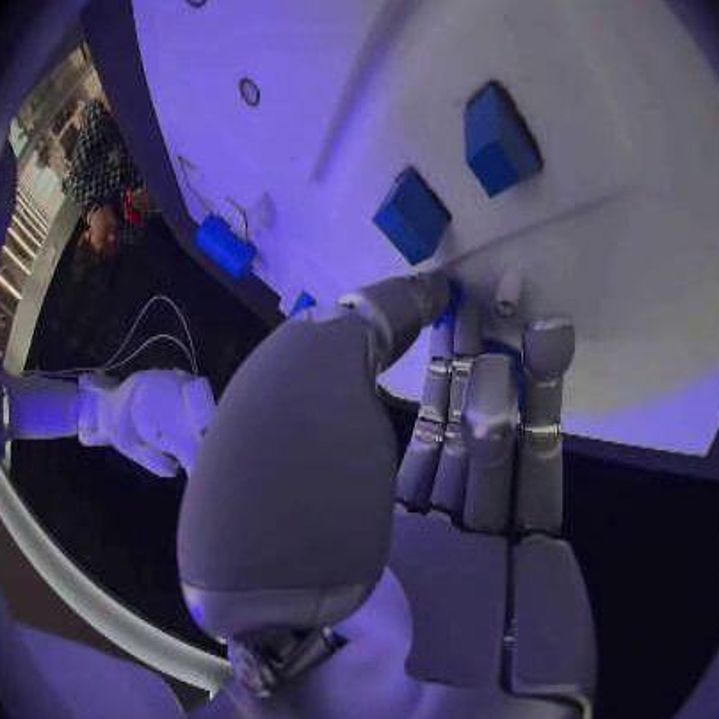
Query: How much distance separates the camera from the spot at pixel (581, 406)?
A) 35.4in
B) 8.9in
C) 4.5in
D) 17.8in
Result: C
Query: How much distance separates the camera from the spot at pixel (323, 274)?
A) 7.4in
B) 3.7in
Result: A
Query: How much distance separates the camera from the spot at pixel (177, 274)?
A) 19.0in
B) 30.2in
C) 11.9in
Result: A
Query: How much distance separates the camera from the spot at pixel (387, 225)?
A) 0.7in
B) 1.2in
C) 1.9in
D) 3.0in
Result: D
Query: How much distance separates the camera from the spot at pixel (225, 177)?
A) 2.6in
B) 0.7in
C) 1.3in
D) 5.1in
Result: D
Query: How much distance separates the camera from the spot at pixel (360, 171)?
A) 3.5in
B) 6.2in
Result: A
